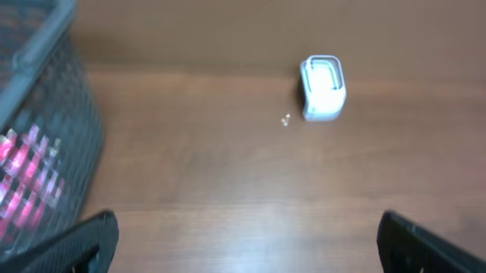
In the left-right direction, the grey plastic lattice basket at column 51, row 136 is displaced from the claw by 0.238m to the left.
